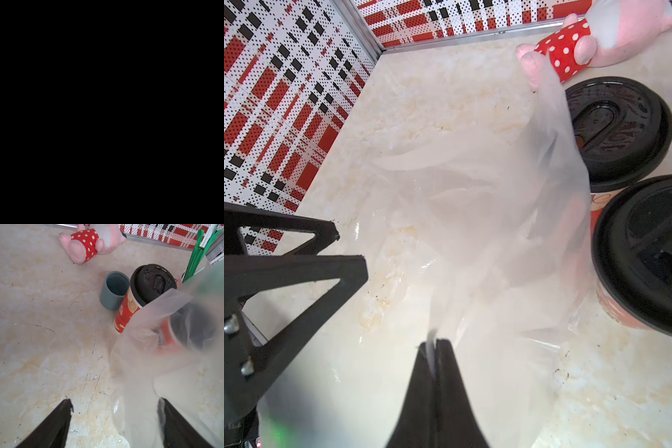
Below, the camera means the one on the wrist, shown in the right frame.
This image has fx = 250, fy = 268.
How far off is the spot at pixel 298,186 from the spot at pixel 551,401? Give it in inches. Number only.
26.9
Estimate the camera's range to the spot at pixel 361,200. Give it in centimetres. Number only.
51.3
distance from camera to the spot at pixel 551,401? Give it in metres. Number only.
0.285
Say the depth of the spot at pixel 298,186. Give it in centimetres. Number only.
64.4
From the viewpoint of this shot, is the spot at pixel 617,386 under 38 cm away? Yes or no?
Yes.
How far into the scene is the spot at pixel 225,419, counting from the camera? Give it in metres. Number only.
0.101
